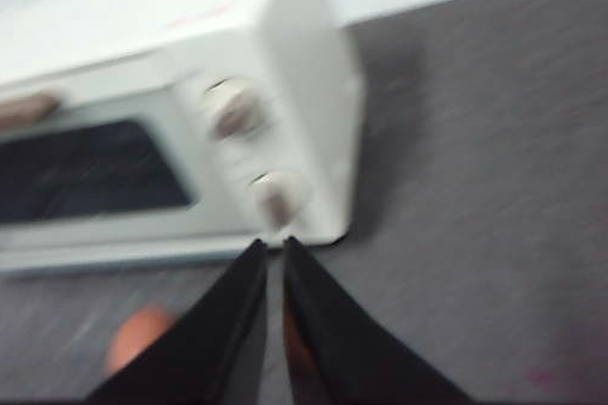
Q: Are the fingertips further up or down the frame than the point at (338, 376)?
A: Up.
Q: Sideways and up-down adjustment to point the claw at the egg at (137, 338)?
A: Left by 90 mm and down by 190 mm.
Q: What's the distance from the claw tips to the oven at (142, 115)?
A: 251 mm.
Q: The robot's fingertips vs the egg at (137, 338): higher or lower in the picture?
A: Higher.
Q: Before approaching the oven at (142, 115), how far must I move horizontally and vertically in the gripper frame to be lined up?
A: Left by 86 mm and down by 51 mm.
